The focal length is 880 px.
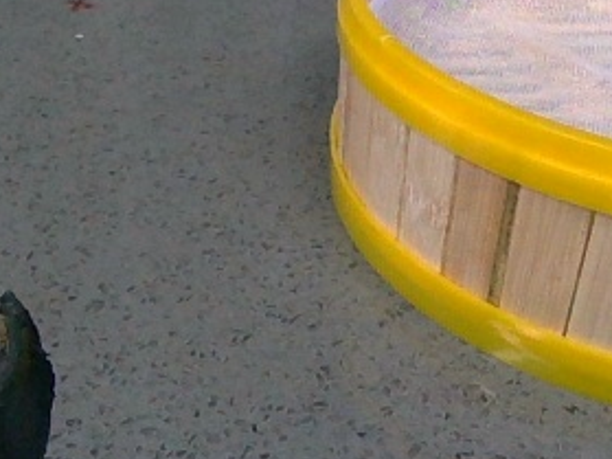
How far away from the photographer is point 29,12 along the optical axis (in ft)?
1.331

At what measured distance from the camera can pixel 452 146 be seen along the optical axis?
205 mm

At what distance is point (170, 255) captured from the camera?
0.846 ft

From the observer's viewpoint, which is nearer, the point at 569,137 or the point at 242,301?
the point at 569,137

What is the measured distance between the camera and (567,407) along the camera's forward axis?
214 millimetres

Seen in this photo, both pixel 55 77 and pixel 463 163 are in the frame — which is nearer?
pixel 463 163

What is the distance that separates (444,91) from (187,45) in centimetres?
19.9

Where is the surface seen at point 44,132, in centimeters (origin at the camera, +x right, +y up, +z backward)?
(-9.3, 3.5, -31.4)

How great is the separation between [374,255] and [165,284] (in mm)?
59

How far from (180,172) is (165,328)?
0.076 m

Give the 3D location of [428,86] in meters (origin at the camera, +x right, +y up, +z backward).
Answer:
(0.030, 0.034, -0.209)

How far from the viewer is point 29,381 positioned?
0.093 meters

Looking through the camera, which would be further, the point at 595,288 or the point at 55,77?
the point at 55,77

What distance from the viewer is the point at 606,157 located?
18.4cm

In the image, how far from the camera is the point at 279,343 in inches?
9.01

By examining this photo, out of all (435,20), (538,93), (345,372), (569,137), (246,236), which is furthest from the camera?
(435,20)

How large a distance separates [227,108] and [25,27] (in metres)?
0.120

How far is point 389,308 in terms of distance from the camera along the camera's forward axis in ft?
0.792

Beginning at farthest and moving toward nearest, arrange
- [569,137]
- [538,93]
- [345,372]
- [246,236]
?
1. [538,93]
2. [246,236]
3. [345,372]
4. [569,137]

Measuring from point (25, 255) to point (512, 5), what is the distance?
8.21 inches

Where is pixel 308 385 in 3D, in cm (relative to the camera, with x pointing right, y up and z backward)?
(0.1, -3.8, -21.7)

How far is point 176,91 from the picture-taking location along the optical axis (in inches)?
13.48

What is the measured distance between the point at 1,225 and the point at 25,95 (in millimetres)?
87
